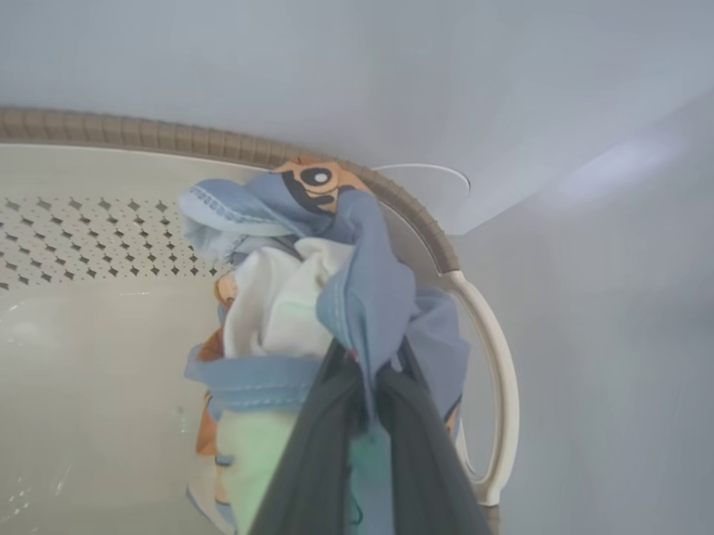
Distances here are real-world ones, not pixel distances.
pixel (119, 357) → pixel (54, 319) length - 5.2 cm
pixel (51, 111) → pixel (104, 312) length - 18.5 cm
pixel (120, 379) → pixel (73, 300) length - 6.8 cm
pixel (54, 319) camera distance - 27.4 cm
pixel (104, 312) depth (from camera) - 28.7 cm
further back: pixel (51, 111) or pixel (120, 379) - Pixel (120, 379)
